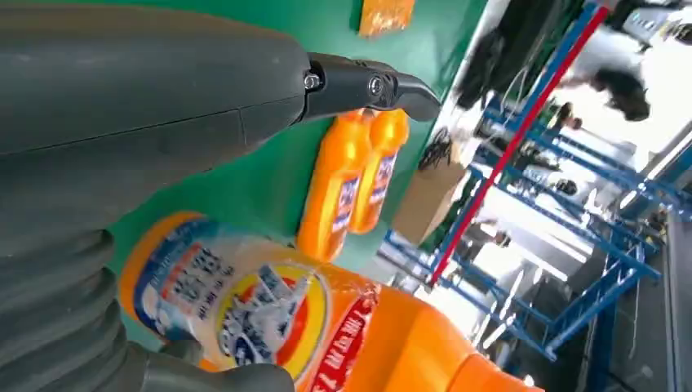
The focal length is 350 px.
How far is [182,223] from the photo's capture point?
1.053ft

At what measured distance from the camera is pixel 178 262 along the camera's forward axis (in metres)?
0.294

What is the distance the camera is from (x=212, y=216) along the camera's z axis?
38.9cm

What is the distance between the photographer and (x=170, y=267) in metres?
0.293

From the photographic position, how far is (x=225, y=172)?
1.209 ft
